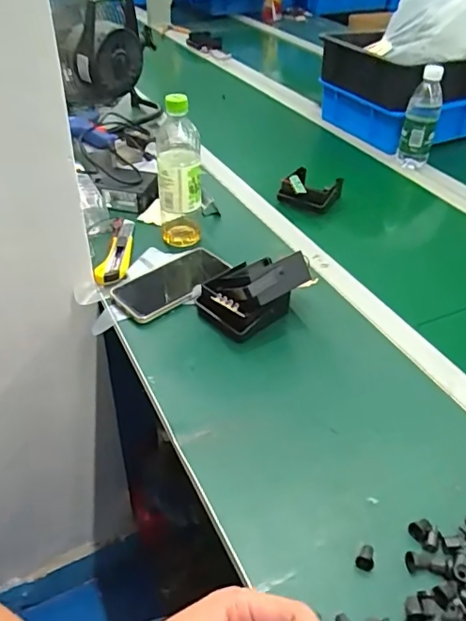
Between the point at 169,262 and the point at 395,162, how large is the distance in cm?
56.4

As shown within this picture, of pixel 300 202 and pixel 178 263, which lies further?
pixel 300 202

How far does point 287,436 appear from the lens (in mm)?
564

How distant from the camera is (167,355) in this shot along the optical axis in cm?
65.5

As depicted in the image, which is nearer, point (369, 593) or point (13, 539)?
point (369, 593)

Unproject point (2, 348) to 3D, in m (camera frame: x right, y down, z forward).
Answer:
(-0.337, 0.055, 0.767)

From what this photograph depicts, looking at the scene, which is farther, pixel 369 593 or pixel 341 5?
pixel 341 5

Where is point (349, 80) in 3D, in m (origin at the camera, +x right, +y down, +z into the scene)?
(0.269, -0.529, 1.208)

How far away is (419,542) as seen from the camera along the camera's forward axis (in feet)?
1.510

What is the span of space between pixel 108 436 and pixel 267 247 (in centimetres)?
42.5

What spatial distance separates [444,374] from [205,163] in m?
0.554

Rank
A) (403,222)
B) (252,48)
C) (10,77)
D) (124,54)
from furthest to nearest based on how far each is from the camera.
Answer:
(252,48) > (403,222) > (124,54) > (10,77)

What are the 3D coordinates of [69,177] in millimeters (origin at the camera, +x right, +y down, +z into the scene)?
(-198, -162, 636)

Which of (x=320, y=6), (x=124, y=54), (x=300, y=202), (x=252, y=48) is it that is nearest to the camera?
(x=300, y=202)

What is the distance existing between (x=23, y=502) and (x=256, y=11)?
2.370 m

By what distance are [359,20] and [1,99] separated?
6.940 ft

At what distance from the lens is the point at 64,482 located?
100.1cm

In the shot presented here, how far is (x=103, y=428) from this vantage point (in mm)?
899

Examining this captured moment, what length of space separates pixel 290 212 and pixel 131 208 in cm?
28.5

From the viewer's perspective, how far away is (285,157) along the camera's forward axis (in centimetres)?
146.7

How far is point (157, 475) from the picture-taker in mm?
956

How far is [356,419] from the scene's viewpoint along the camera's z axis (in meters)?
0.582

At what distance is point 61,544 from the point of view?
3.543 ft
